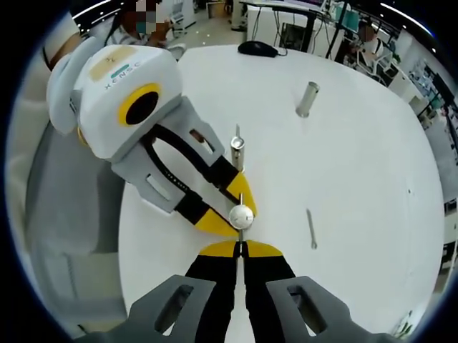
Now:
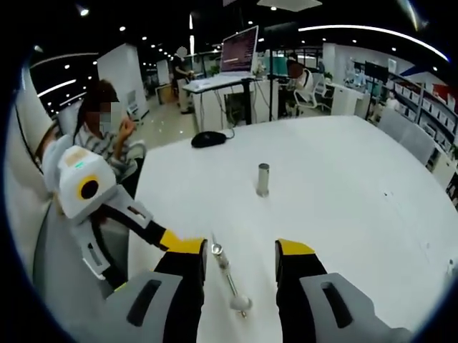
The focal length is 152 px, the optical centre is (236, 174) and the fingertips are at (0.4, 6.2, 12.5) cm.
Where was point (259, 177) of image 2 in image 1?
[304, 94]
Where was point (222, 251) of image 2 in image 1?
[242, 148]
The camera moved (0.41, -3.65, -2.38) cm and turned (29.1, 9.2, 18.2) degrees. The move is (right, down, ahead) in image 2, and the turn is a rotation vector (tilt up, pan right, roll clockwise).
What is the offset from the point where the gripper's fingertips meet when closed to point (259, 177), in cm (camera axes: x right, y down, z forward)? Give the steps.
In image 1: (304, 94)
Lens distortion: too large to triangulate
Depth by eye ≈ 26.8 cm
Right of the camera = (x − centre x) × depth ÷ focal length = (259 − 236) × 26.8 ÷ 152 = 4.1 cm
Down from the camera = (y − centre y) × depth ÷ focal length = (177 − 174) × 26.8 ÷ 152 = 0.5 cm
From the fingertips = (right, down, depth) − fingertips = (4.1, 0.5, 26.8) − (0.4, 6.2, 12.5) = (3.7, -5.7, 14.3) cm
Would closing now pinch that exact spot? no
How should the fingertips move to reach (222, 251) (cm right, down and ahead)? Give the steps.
In image 1: (242, 148)
Lens distortion: too large to triangulate
Depth by eye ≈ 15.4 cm
Right of the camera ≈ -1.6 cm
Down from the camera ≈ 8.7 cm
From the fingertips = (right, down, depth) − fingertips = (-1.6, 8.7, 15.4) − (0.4, 6.2, 12.5) = (-2.0, 2.5, 2.9) cm
Would closing now pinch that exact spot? no
